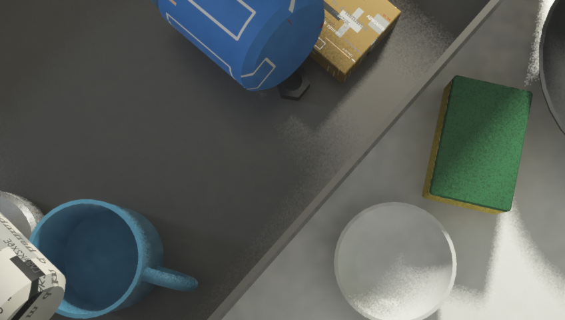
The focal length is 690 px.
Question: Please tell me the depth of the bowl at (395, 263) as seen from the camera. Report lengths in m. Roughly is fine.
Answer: 0.56 m.

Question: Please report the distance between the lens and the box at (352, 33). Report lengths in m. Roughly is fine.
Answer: 0.56 m.

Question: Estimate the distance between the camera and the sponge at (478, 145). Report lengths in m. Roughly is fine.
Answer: 0.54 m.

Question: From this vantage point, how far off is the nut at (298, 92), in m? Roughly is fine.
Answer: 0.57 m.

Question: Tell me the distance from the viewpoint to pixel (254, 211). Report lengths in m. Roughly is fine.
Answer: 0.57 m.

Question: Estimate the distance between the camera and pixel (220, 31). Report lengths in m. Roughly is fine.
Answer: 0.48 m.

